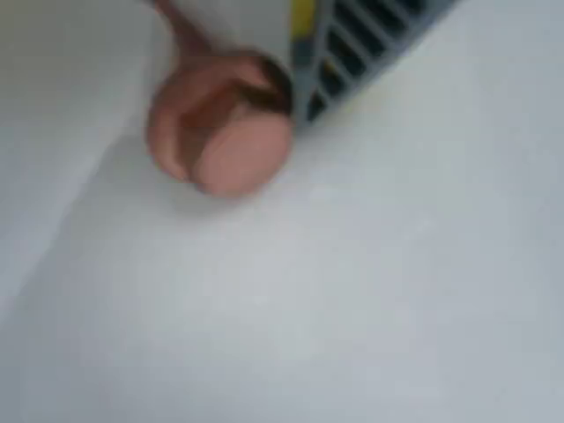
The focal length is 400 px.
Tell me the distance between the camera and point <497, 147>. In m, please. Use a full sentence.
From the viewpoint of this photo, point <497, 147> is 0.153m away.
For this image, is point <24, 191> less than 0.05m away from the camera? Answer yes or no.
no
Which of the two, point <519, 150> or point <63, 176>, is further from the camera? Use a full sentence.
Of point <519, 150> and point <63, 176>, the one sitting further away is point <519, 150>.
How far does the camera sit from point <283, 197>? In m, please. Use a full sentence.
The depth at point <283, 197> is 0.136m.
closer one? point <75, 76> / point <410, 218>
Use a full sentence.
Of point <75, 76> and point <410, 218>, nearest the camera position is point <75, 76>.
